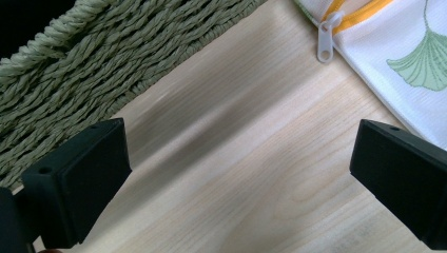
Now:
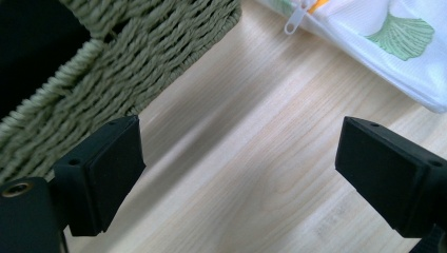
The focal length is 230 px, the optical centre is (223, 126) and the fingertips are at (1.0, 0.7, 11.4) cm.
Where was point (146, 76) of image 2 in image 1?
[158, 46]
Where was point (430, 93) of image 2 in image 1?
out of view
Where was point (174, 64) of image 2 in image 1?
[193, 37]
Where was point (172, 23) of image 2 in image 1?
out of view
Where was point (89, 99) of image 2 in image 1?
[87, 67]
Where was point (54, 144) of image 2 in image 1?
[42, 116]
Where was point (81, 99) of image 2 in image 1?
[78, 66]
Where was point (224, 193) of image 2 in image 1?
[233, 193]
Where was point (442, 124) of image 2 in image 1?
out of view
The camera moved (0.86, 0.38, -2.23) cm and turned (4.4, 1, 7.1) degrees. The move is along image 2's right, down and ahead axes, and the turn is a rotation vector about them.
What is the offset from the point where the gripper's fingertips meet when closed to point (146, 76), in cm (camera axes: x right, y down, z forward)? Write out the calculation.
In image 1: (158, 46)
Lens distortion: small
With the camera's turn undone = (158, 46) rotated by (-4.4, -1, -7.1) degrees = (147, 74)
Parallax in y = 74 − 76 = -2 px, too small to triangulate
Estimated depth ≈ 14.6 cm
Right of the camera = (x − centre x) × depth / focal length = (146 − 223) × 14.6 / 230 = -4.9 cm
Down from the camera = (y − centre y) × depth / focal length = (76 − 126) × 14.6 / 230 = -3.2 cm
Offset = (right, down, depth) − fingertips = (-4.9, -3.2, 14.6) − (1.0, 0.7, 11.4) = (-5.9, -3.9, 3.2) cm
Is that point where the fingertips would close? no
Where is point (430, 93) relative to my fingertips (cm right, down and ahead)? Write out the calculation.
In image 1: out of view, so can't triangulate
Estimated depth ≈ 14.4 cm
Right of the camera = (x − centre x) × depth / focal length = (430 − 223) × 14.4 / 230 = 13.0 cm
Down from the camera = (y − centre y) × depth / focal length = (93 − 126) × 14.4 / 230 = -2.1 cm
Offset = (right, down, depth) − fingertips = (13.0, -2.1, 14.4) − (1.0, 0.7, 11.4) = (12.0, -2.8, 3.0) cm
Is that point where the fingertips would close? no
